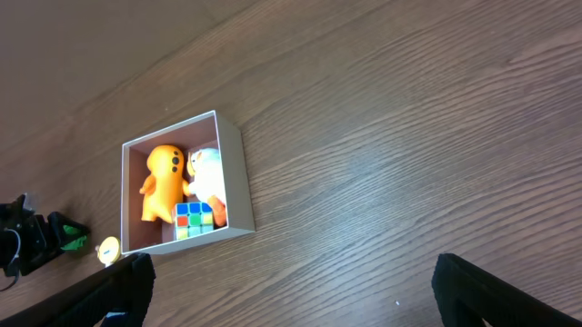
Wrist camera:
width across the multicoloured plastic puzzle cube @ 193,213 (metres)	0.064
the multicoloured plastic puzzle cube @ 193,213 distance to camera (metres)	0.473
